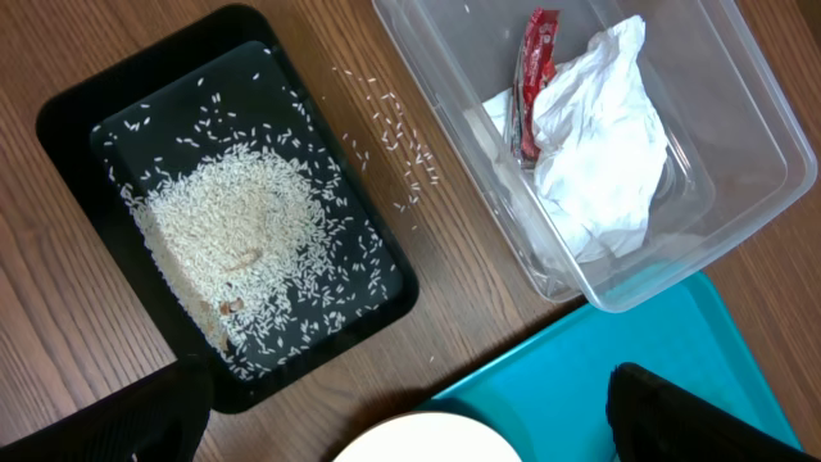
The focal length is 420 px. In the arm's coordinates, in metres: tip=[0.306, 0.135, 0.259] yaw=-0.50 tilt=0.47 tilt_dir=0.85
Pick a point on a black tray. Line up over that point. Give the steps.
Black tray: pixel (232, 39)
Going straight down, the gripper lands at: (376, 272)
Gap right in the image ≈ -0.119 m
Gap up in the image ≈ 0.189 m
Image right, in the arm's axes = (cos(yaw), sin(yaw)) = (cos(-0.50), sin(-0.50)) = (0.878, -0.479)
Image up, in the arm's axes = (-sin(yaw), cos(yaw)) = (0.479, 0.878)
Move = gap right × image right + gap up × image up = -0.119 × (0.878, -0.479) + 0.189 × (0.479, 0.878) = (-0.014, 0.223) m
Goal = tip + move = (0.306, 0.135) + (-0.014, 0.223) = (0.292, 0.358) m
Length of the move = √((-0.014)² + 0.223²) = 0.223 m
Lined up already (within 0.02 m)? 0.223 ≥ 0.02, so no
